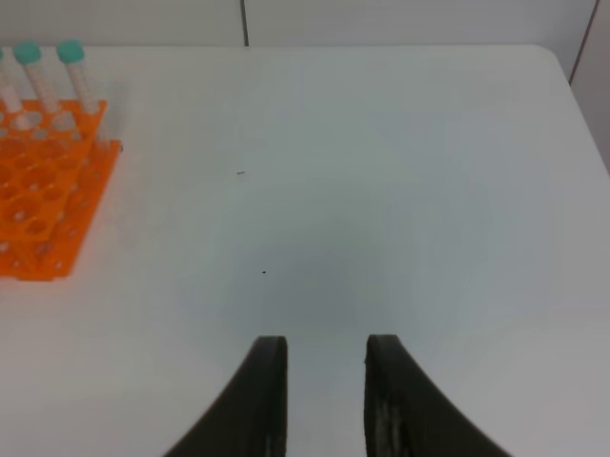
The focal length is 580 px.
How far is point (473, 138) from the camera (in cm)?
58.7
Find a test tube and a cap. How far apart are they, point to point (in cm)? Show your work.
Test tube: at (29, 54), depth: about 48.7 cm
Cap: at (71, 52), depth: about 48.9 cm
Difference across the image: about 3.4 cm
Depth difference = 48.9 - 48.7 = 0.2 cm
Distance = sqrt(difference across the image^2 + depth difference^2) = sqrt(3.4^2 + 0.2^2) = 3.4 cm
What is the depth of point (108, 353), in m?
0.106
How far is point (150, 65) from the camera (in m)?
0.676
